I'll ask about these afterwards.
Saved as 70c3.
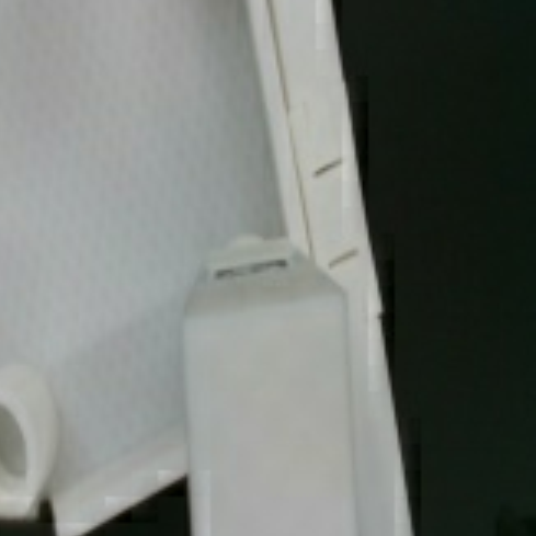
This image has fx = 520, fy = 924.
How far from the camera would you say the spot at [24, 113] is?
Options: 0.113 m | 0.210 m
0.210 m
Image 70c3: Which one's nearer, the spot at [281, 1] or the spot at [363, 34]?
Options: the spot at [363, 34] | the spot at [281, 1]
the spot at [281, 1]
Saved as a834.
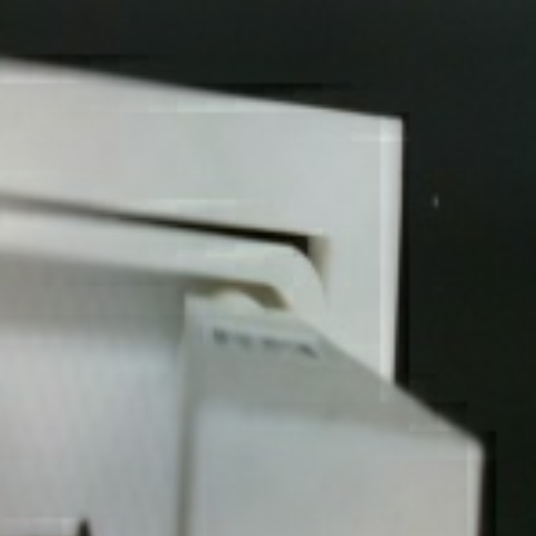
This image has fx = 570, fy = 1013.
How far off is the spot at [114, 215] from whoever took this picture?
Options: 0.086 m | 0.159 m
0.159 m
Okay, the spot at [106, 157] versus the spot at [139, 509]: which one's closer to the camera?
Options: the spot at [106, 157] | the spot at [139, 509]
the spot at [106, 157]
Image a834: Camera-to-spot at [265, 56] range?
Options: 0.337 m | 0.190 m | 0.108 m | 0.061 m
0.190 m
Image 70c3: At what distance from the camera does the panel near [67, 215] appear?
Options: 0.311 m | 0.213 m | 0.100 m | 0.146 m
0.213 m
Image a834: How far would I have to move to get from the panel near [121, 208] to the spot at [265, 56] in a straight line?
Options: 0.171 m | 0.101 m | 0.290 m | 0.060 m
0.060 m
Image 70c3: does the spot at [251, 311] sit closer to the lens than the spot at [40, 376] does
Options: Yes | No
Yes
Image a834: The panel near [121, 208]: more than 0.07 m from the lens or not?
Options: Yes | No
Yes
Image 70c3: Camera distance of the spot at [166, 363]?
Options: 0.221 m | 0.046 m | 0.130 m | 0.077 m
0.221 m
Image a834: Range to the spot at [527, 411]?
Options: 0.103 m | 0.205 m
0.205 m
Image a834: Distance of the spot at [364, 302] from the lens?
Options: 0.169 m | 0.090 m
0.169 m
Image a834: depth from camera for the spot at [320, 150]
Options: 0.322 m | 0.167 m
0.167 m
